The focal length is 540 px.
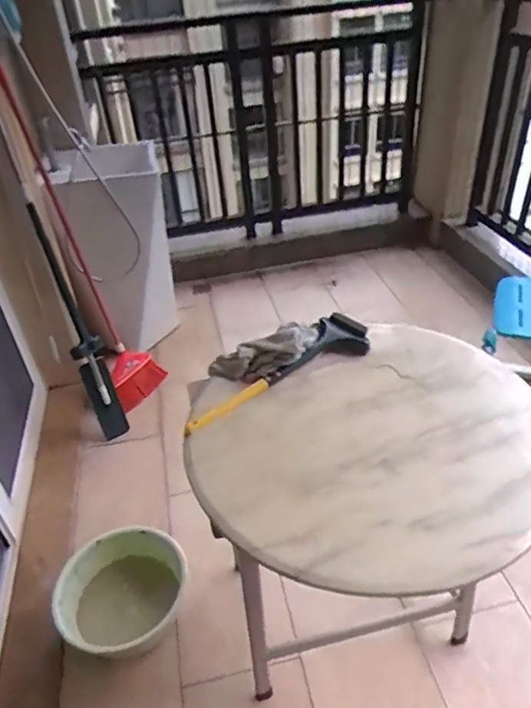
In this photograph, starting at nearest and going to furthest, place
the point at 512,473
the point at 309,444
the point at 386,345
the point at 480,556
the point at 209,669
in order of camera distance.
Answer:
the point at 480,556
the point at 512,473
the point at 309,444
the point at 386,345
the point at 209,669

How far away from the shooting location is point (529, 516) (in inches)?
32.55

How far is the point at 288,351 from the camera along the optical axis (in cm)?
111.9

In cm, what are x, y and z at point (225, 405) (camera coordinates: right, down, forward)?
(-8.2, 10.4, 110.1)

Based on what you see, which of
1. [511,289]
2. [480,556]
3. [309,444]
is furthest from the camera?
[511,289]

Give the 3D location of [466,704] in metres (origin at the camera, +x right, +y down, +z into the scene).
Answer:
(0.457, 0.797, 1.229)

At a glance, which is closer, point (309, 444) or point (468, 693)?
point (309, 444)

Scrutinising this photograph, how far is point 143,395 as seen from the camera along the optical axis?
2.406 meters

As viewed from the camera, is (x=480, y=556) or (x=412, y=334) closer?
(x=480, y=556)

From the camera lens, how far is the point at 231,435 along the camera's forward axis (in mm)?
1027

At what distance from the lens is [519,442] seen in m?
0.944

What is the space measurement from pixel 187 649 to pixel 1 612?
0.549 metres

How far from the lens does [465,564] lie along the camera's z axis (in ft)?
2.581

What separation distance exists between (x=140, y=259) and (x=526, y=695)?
2.026 m

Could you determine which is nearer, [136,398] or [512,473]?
[512,473]

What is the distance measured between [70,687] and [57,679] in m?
0.058

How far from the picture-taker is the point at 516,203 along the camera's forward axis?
261.4 centimetres

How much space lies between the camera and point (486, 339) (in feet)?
6.650

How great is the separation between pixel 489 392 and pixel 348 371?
0.929ft

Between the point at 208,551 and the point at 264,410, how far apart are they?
0.709 m

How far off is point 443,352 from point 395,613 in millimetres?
607

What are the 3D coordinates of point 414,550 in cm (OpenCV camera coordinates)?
(22.4, 29.6, 81.2)

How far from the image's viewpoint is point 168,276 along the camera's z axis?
8.490 feet
